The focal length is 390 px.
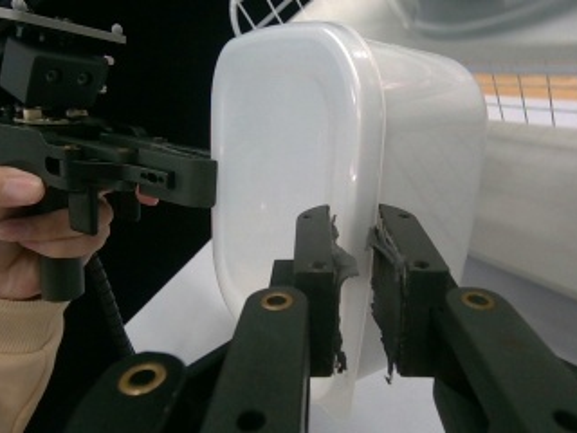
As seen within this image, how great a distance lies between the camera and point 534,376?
4.9cm

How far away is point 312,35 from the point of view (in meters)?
0.114

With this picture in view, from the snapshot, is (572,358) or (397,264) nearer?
(397,264)

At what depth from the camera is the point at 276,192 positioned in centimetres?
16.9

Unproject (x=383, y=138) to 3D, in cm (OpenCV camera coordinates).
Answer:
(2.6, -2.1, 10.5)

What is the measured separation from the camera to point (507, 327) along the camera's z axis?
6.0 cm

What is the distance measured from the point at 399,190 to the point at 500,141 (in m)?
0.313

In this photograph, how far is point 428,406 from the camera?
0.275 metres

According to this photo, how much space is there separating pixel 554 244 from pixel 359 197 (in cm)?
25.6

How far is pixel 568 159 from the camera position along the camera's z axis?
1.051 ft

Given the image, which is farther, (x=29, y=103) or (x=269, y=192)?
(x=29, y=103)

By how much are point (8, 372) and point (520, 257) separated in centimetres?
37.7

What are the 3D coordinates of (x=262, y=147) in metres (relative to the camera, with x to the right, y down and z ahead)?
(-0.011, -0.030, 0.171)

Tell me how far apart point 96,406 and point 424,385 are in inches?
11.25

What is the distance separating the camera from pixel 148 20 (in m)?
0.981

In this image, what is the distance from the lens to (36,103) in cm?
22.6

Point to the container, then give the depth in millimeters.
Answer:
(300, 136), 145 millimeters

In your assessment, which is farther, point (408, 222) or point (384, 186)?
point (384, 186)
